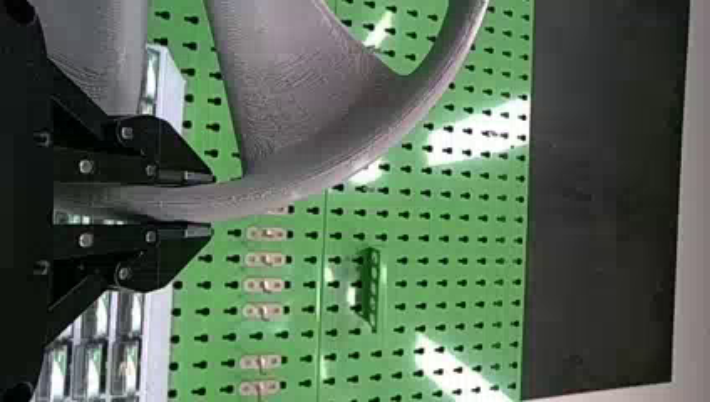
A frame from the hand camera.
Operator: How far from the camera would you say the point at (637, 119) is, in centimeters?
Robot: 101.8 centimeters, roughly.
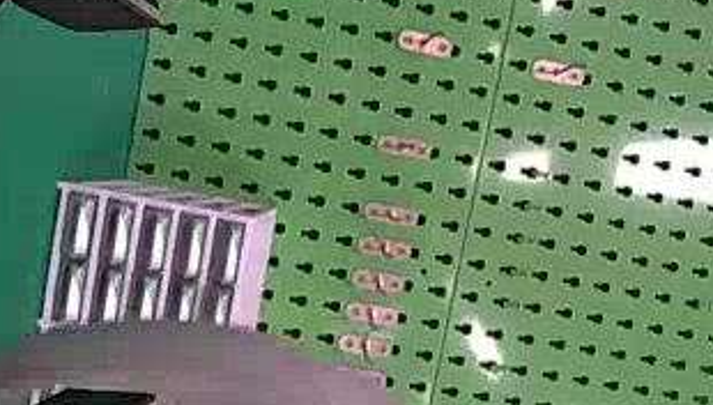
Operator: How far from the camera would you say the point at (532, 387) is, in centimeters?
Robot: 71.4 centimeters, roughly.
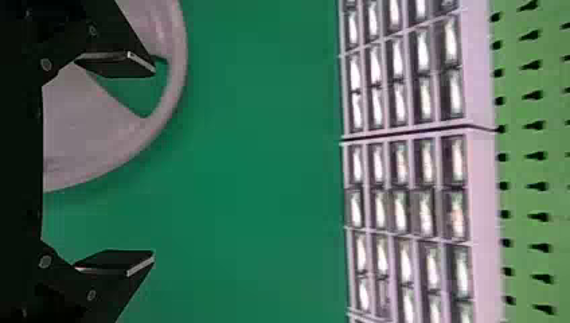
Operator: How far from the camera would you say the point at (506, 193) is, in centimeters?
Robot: 48.6 centimeters, roughly.
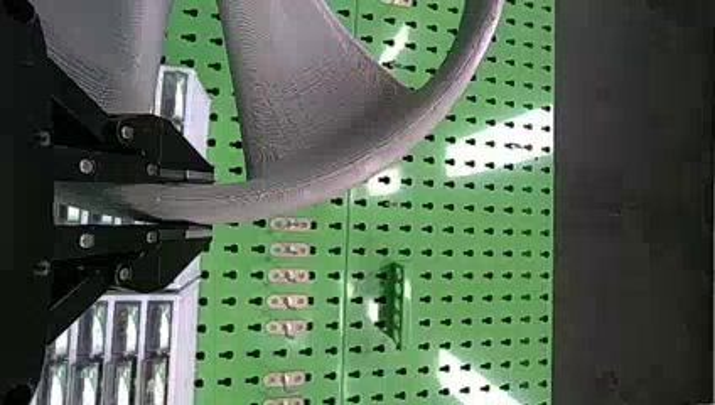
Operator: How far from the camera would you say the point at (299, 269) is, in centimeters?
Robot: 69.4 centimeters, roughly.
